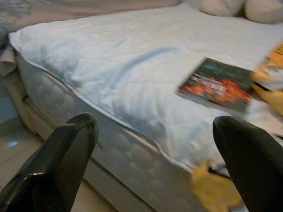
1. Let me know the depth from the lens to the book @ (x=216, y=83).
407 millimeters
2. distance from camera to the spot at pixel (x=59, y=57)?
539 millimeters
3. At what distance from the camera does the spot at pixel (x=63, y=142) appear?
67 millimeters
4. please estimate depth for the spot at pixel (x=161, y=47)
581 millimeters
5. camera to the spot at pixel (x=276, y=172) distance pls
61 millimeters
